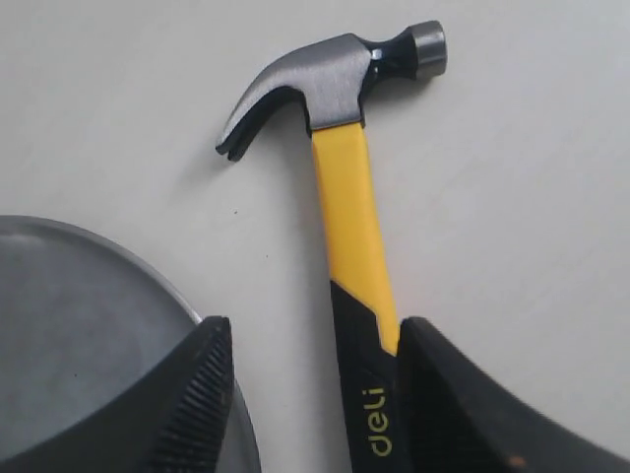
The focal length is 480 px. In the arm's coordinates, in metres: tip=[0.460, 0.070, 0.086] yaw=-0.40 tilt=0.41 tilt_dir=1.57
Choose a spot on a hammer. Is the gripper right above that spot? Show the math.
Hammer: at (353, 207)
Going straight down, the gripper lands at: (343, 295)
Gap right in the image ≈ 0.004 m
Gap up in the image ≈ 0.039 m
Image right, in the arm's axes = (cos(yaw), sin(yaw)) = (cos(-0.40), sin(-0.40)) = (0.921, -0.389)
Image up, in the arm's axes = (-sin(yaw), cos(yaw)) = (0.389, 0.921)
Move = gap right × image right + gap up × image up = 0.004 × (0.921, -0.389) + 0.039 × (0.389, 0.921) = (0.019, 0.034) m
Goal = tip + move = (0.460, 0.070) + (0.019, 0.034) = (0.479, 0.104) m
Length of the move = √(0.019² + 0.034²) = 0.039 m
Lined up (within 0.02 m)? 0.039 ≥ 0.02, so no
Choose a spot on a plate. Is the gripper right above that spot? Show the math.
Plate: at (80, 326)
Going straight down, the gripper lands at: (343, 295)
Gap right in the image ≈ -0.135 m
Gap up in the image ≈ -0.024 m
Image right, in the arm's axes = (cos(yaw), sin(yaw)) = (cos(-0.40), sin(-0.40)) = (0.921, -0.389)
Image up, in the arm's axes = (-sin(yaw), cos(yaw)) = (0.389, 0.921)
Move = gap right × image right + gap up × image up = -0.135 × (0.921, -0.389) + (-0.024) × (0.389, 0.921) = (-0.134, 0.030) m
Goal = tip + move = (0.460, 0.070) + (-0.134, 0.030) = (0.326, 0.100) m
Length of the move = √((-0.134)² + 0.030²) = 0.137 m
Lined up (within 0.02 m)? 0.137 ≥ 0.02, so no
